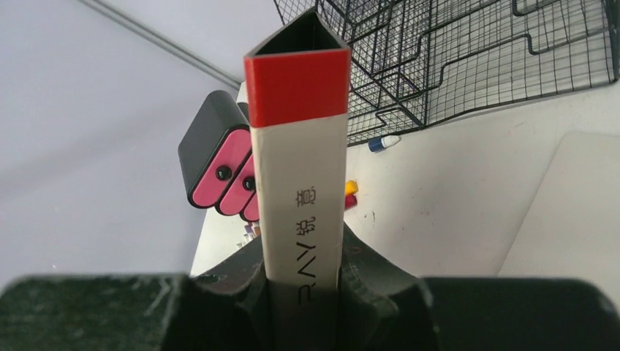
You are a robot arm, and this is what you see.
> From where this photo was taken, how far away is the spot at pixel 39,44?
About 0.741 meters.
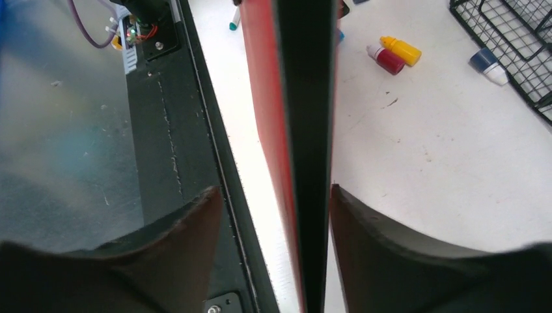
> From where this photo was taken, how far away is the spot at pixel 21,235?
About 0.463 meters.
